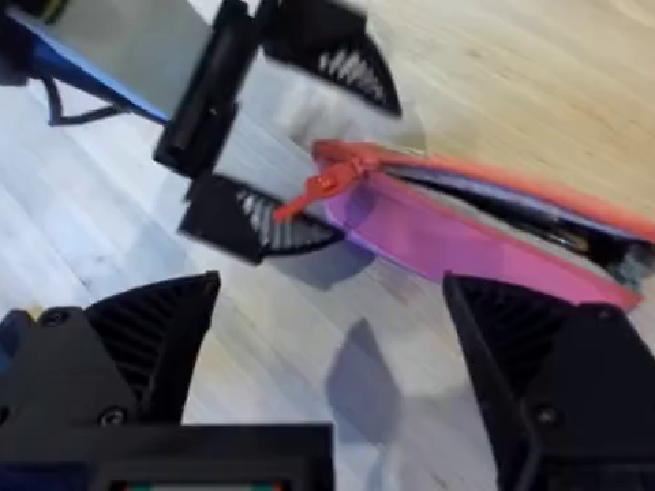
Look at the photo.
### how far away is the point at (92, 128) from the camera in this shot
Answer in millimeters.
511

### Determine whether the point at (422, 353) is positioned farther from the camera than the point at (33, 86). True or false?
false

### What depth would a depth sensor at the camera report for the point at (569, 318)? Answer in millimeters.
138

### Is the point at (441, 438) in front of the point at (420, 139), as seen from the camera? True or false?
true

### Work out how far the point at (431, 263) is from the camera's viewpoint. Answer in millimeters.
336

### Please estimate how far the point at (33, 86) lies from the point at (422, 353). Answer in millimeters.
505

